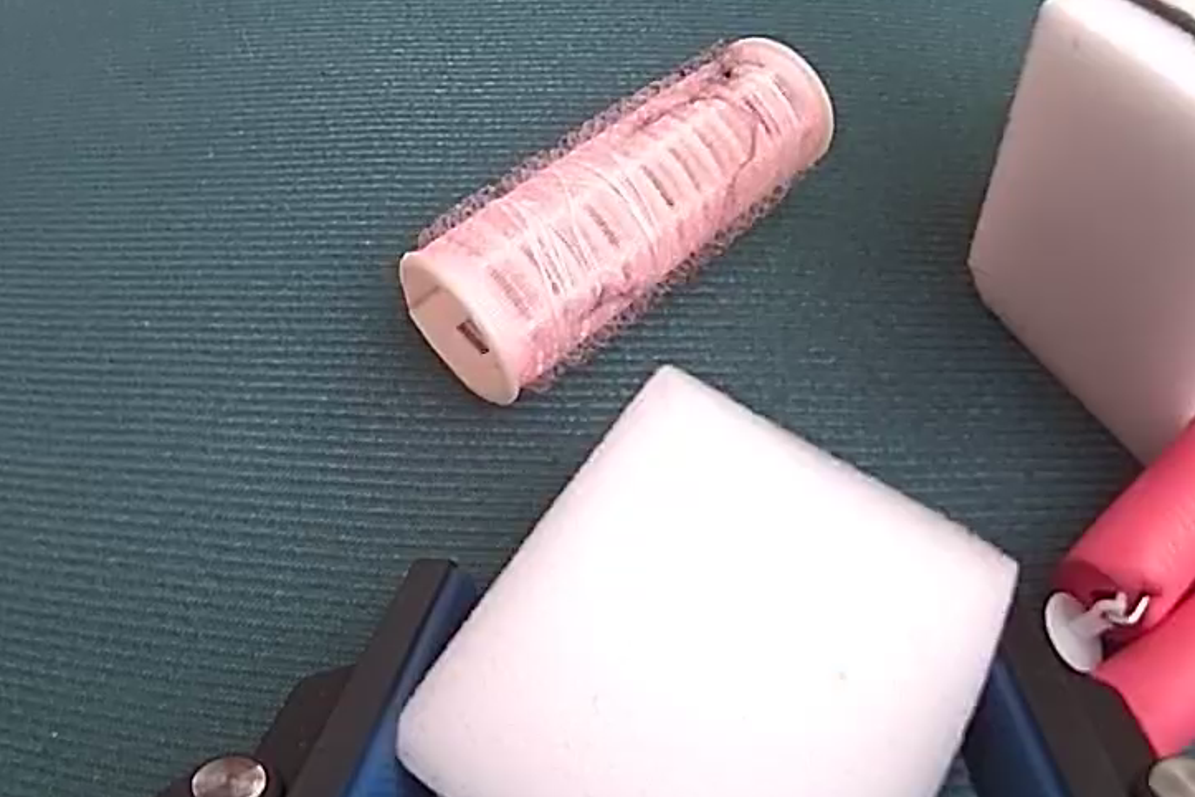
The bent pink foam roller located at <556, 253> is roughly 2.6 cm across.
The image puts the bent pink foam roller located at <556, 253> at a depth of 13.4 cm.
